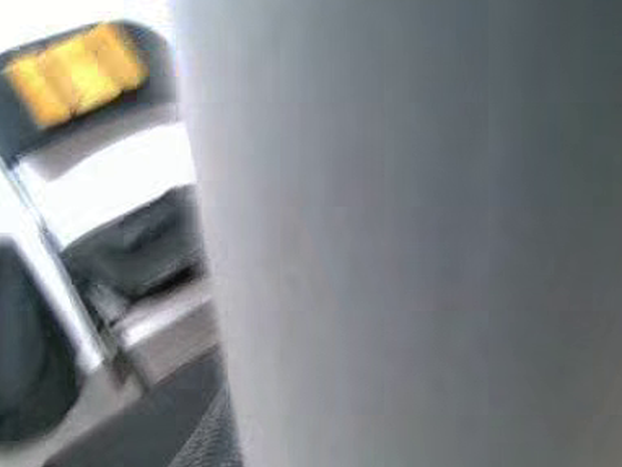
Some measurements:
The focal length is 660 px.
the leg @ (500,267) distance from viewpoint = 4.6 centimetres
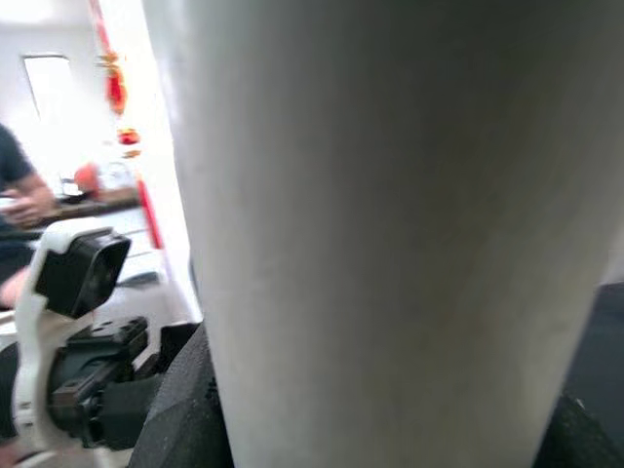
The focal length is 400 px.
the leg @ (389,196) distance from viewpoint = 4.4 centimetres
